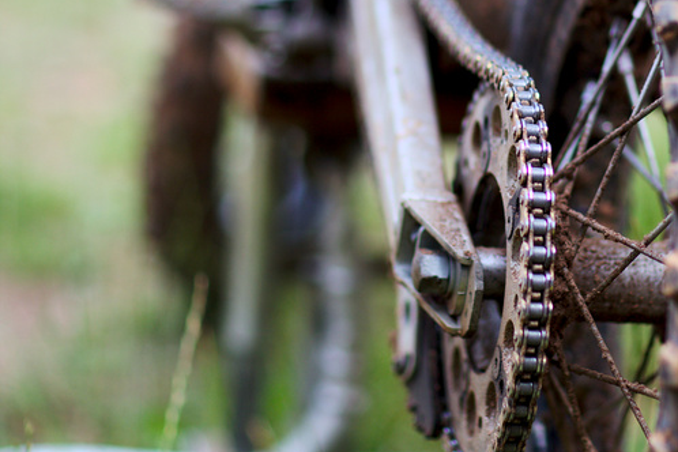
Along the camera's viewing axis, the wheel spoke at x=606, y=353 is 1297 millimetres out.
